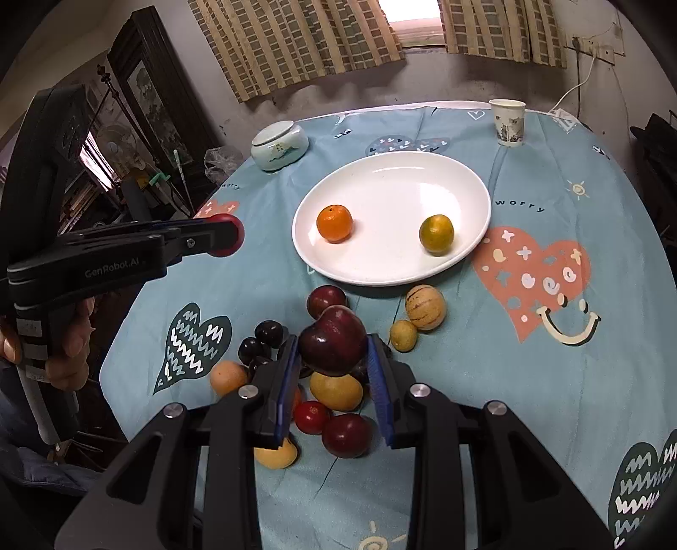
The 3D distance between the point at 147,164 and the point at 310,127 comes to 1.914 m.
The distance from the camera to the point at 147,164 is 1.653 m.
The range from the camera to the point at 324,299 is 0.254 m.
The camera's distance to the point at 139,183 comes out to 1.881 m.
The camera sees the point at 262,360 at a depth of 0.241 m.
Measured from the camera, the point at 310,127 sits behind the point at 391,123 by 0.141 m.
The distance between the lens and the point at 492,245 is 0.253 m.
